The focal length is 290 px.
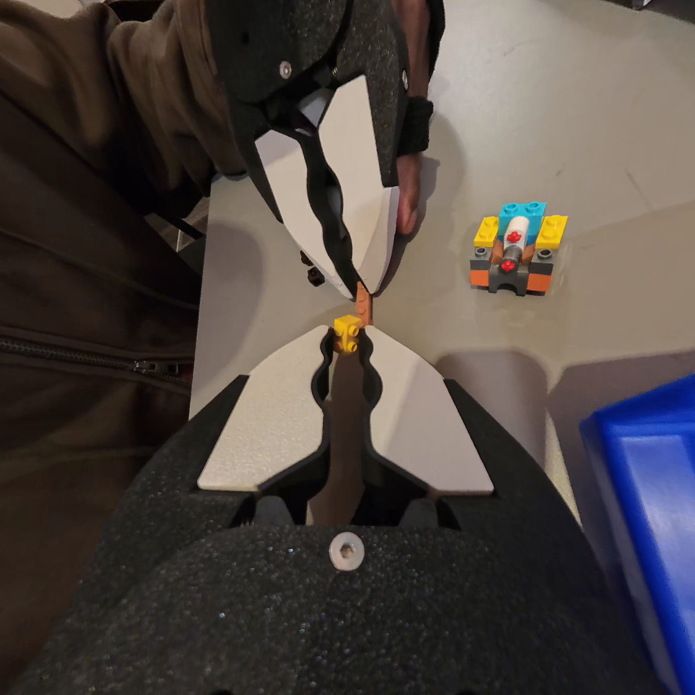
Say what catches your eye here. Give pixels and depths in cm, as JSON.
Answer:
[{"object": "brown plate", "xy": [364, 306], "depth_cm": 17.1}, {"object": "yellow brick", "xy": [346, 335], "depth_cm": 12.9}]

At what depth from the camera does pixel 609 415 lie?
69 mm

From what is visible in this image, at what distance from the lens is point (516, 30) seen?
0.178 metres

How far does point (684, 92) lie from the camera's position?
0.127 m

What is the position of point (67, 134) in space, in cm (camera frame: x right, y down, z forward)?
(-23.7, -18.0, 24.7)

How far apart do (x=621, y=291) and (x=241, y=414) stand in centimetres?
15.2

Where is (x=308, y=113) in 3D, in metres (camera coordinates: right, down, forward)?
(-0.020, -0.120, 0.149)

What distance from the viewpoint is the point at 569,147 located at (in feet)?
0.474

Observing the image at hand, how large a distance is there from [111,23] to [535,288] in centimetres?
39.7

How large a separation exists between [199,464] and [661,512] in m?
0.102

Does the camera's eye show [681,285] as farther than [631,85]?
No

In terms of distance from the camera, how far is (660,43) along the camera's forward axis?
0.449ft

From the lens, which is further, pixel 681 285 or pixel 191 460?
pixel 681 285

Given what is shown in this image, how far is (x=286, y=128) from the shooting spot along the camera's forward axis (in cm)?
14.7

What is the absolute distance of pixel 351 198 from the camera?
0.139m

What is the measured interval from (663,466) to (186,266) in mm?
395

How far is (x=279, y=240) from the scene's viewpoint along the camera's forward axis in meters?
0.234

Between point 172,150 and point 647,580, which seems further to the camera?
point 172,150
